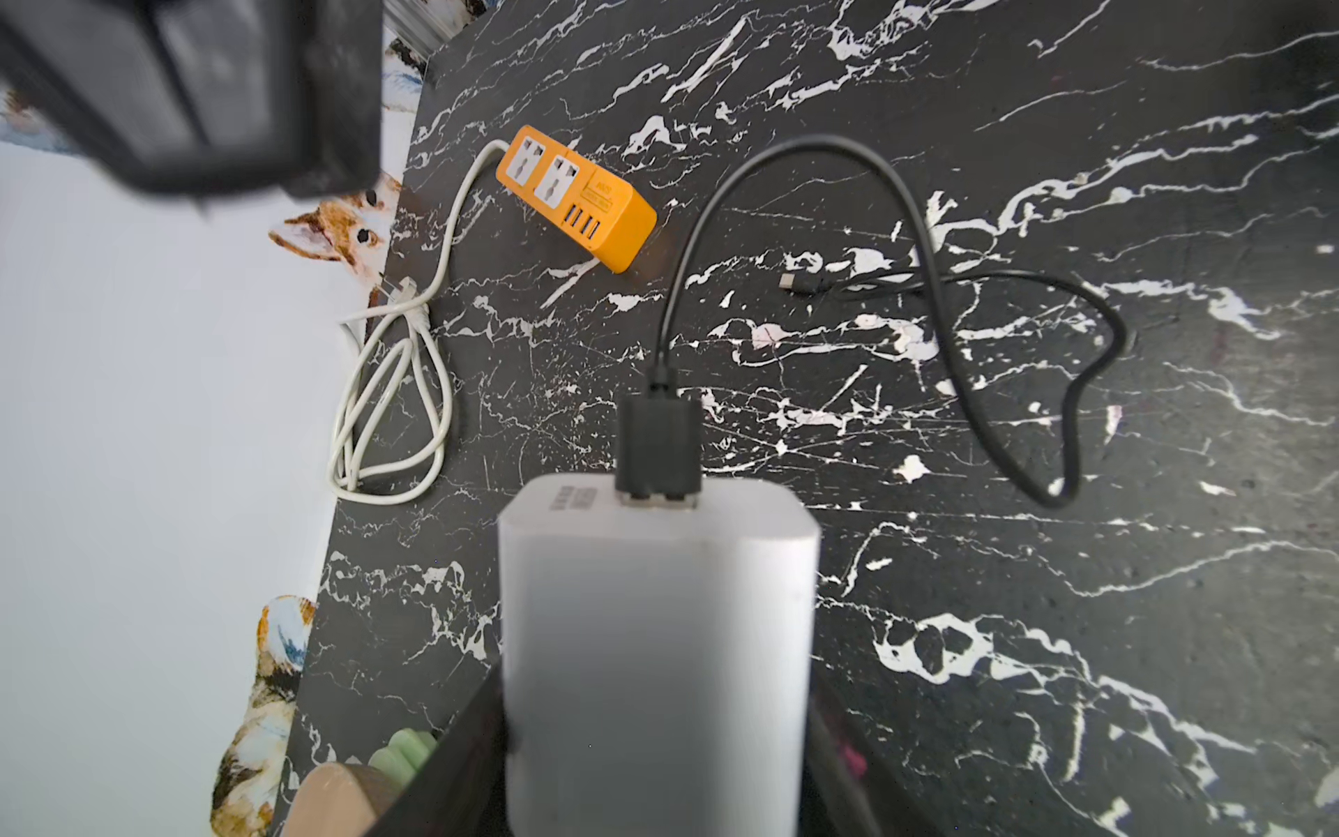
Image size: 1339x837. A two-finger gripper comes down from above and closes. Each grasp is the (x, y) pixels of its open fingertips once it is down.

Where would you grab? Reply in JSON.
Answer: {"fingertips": [[552, 241], [603, 160]]}

